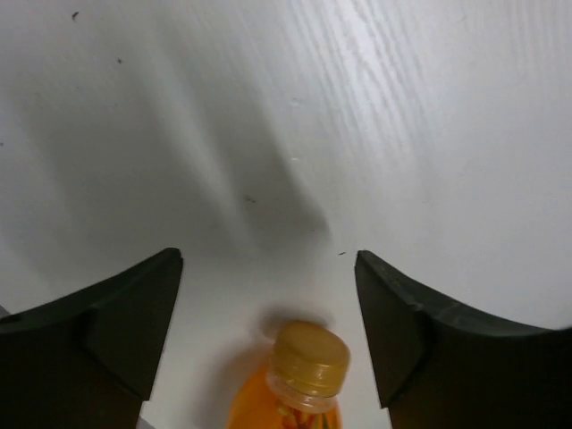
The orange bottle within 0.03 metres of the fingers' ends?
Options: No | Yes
No

